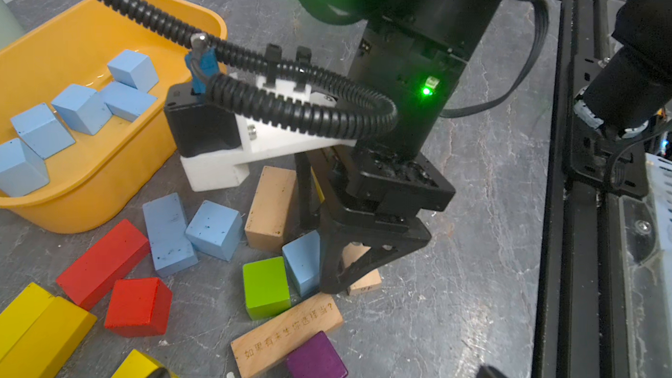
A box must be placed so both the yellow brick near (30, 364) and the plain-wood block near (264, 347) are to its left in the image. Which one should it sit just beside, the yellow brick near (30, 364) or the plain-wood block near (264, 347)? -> the plain-wood block
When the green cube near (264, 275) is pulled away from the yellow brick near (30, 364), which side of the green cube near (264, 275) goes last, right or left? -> left
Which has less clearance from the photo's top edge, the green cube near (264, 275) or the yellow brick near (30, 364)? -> the green cube
